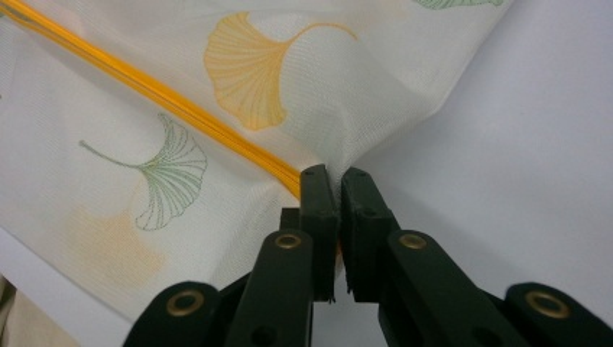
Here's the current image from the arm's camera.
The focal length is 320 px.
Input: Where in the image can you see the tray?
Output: not visible
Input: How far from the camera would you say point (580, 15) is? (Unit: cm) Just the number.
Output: 16.8
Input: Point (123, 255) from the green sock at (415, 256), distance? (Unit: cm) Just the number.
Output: no green sock visible
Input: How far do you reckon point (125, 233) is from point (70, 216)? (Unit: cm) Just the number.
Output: 3.5
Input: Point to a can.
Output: not found
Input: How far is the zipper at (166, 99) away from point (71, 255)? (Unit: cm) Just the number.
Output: 8.6
